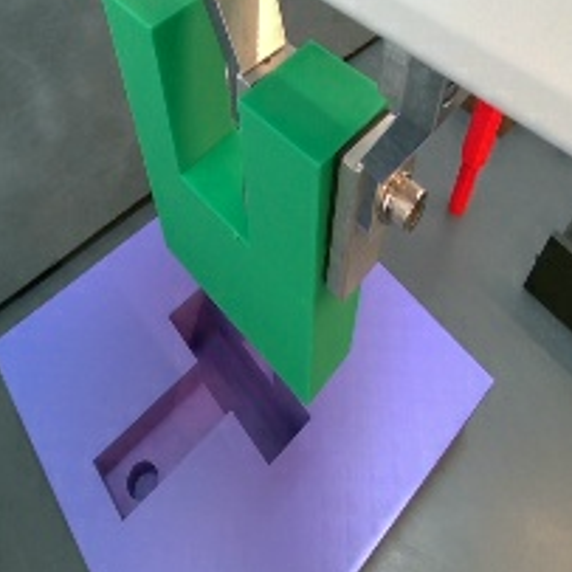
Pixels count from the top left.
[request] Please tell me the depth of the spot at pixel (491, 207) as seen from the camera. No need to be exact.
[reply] 42 centimeters
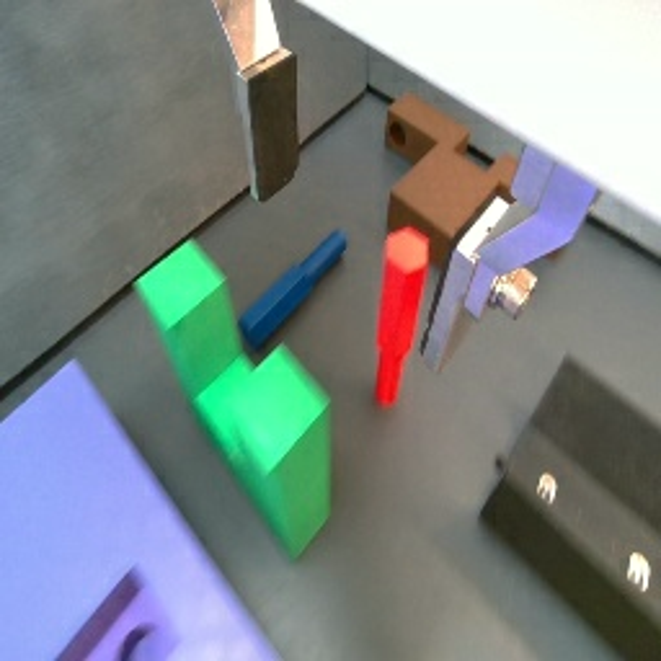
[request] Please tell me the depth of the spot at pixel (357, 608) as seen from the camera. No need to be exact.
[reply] 21 centimeters
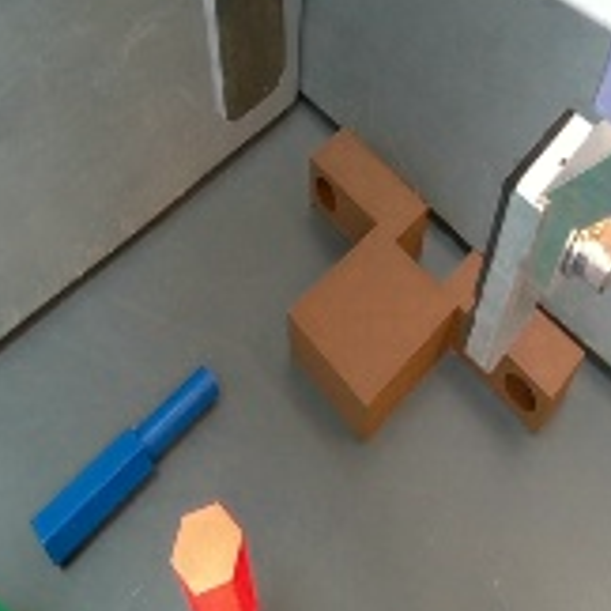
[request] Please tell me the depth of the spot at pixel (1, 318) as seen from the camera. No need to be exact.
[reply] 34 centimeters
